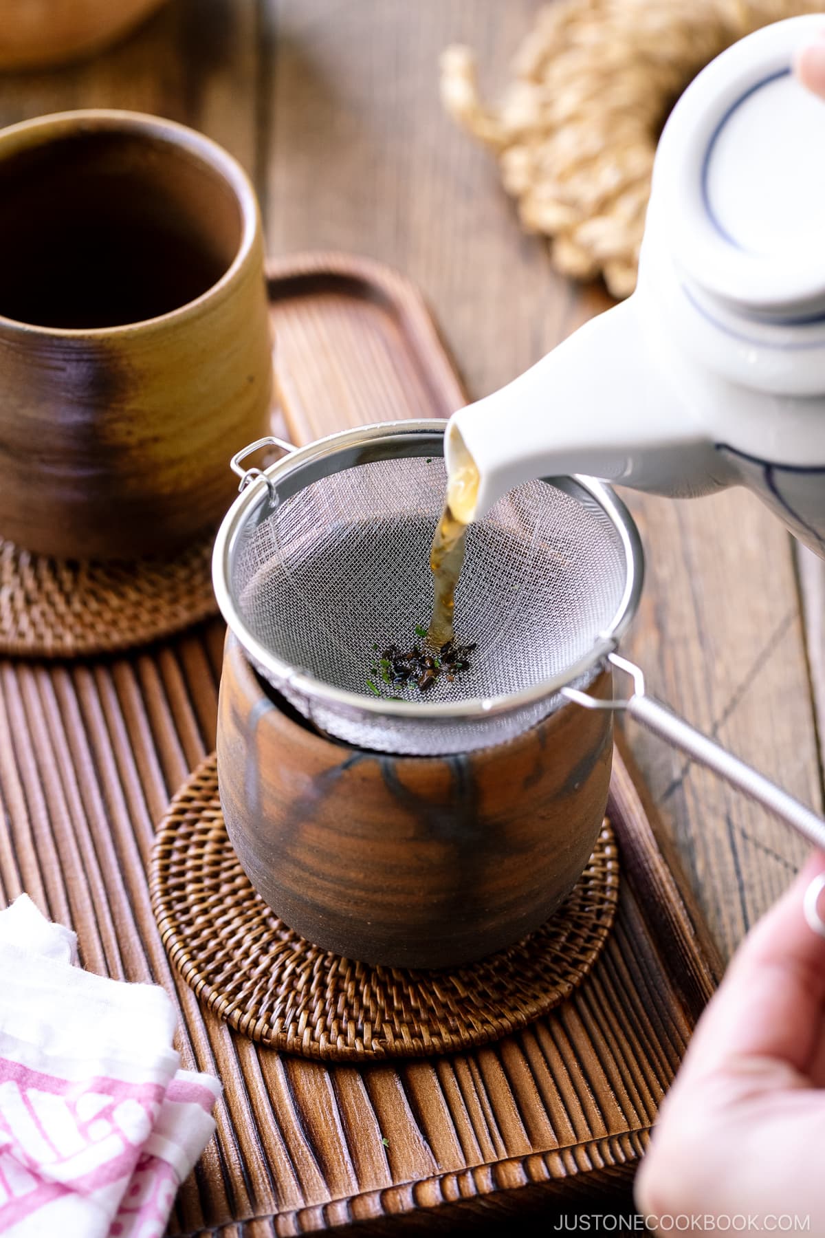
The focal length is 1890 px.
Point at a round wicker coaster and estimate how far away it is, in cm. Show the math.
Pixel: (335, 985)
Edges: (157, 919), (569, 993)
Apparent span = √((569 − 157)² + (993 − 919)²) = 419 px
Physical span ≈ 8.9 cm
Depth = focal length × physical span ÷ apparent span = 1890 × 8.9 ÷ 419 = 40.1 cm
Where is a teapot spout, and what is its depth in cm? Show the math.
Pixel: (583, 420)
Edges: (444, 447), (684, 402)
Apparent span = √((684 − 444)² + (447 − 402)²) = 244 px
Physical span ≈ 4.6 cm
Depth = focal length × physical span ÷ apparent span = 1890 × 4.6 ÷ 244 = 35.6 cm
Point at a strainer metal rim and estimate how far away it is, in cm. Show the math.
Pixel: (368, 452)
Edges: (219, 534), (631, 619)
Apparent span = √((631 − 219)² + (619 − 534)²) = 421 px
Physical span ≈ 8.6 cm
Depth = focal length × physical span ÷ apparent span = 1890 × 8.6 ÷ 421 = 38.6 cm
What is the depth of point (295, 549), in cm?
41.6
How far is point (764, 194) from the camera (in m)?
0.33
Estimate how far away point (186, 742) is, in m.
0.45
